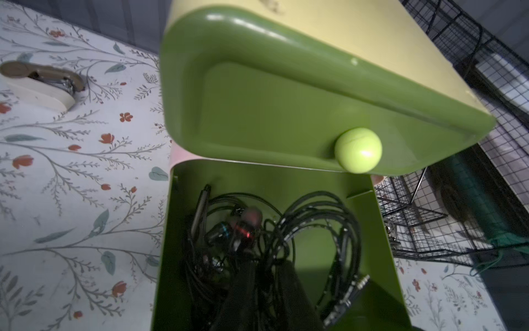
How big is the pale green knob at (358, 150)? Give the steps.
Physical size ≈ 2.3 cm
Opposite edges: (358, 128), (358, 173)
Apparent size = 173 - 128 = 45 px
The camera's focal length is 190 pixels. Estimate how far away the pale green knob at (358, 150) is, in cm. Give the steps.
Distance = focal length × physical size / apparent size = 190 × 2.3 / 45 = 9.7 cm
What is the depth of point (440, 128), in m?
0.106
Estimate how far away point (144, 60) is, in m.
0.326
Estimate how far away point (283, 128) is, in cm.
9.4
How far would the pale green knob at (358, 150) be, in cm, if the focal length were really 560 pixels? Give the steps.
Distance = focal length × physical size / apparent size = 560 × 2.3 / 45 = 28.6 cm
